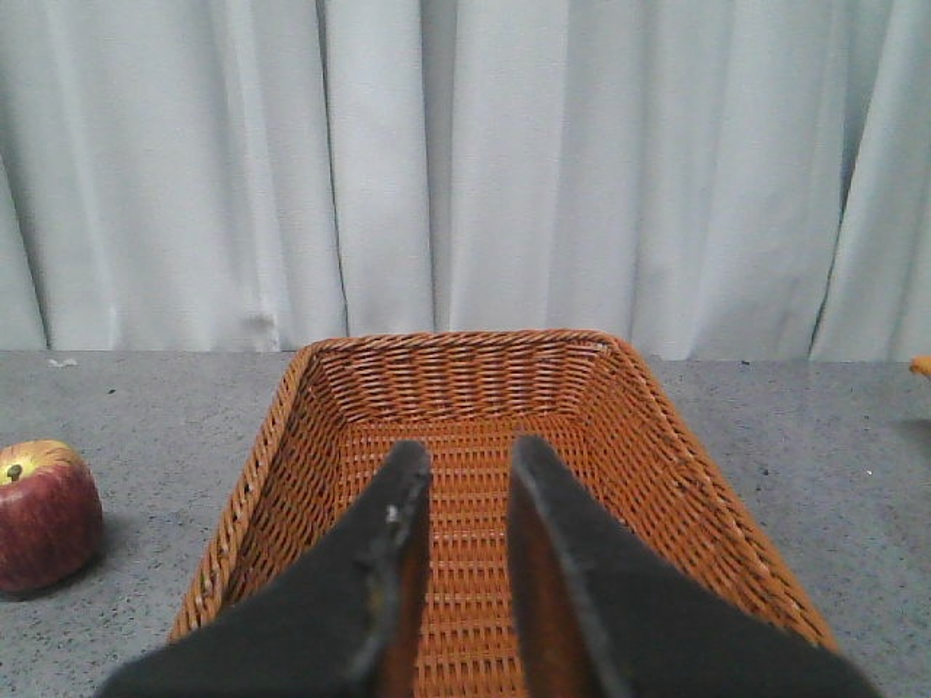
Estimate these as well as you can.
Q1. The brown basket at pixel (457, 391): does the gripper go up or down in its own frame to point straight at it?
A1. Move down.

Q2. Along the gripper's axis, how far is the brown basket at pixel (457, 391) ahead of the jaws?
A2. About 380 mm, forward only.

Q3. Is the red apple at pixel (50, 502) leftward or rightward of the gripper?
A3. Hmm, left.

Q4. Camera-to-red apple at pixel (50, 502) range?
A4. Maybe 360 mm.

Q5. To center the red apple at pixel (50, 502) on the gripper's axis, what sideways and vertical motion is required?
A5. It's 204 mm to the left and 140 mm down.

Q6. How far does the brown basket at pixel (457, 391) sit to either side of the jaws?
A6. It's 1 mm to the left.

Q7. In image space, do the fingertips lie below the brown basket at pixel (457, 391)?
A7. Yes.

